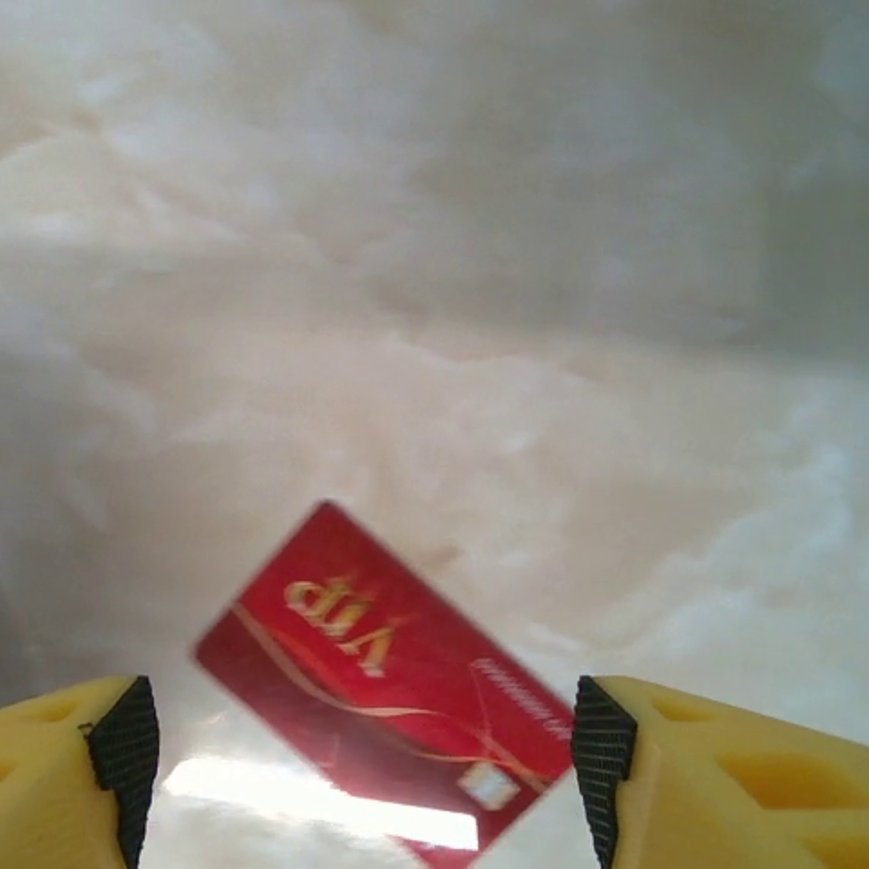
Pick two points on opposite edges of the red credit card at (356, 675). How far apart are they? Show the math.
Real span ~ 8.5 cm
Opposite edges: (251, 584), (518, 815)
Span in pixels = sqrt((518 - 251)**2 + (815 - 584)**2) = 353 px
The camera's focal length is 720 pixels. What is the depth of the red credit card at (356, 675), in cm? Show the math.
Distance from the camera = focal length * real span / span in pixels = 720 * 8.5 / 353 = 17.3 cm
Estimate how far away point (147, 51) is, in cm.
16.0
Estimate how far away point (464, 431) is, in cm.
16.1
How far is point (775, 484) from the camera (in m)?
0.153
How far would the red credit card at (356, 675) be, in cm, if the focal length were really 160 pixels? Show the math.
Distance from the camera = focal length * real span / span in pixels = 160 * 8.5 / 353 = 3.9 cm
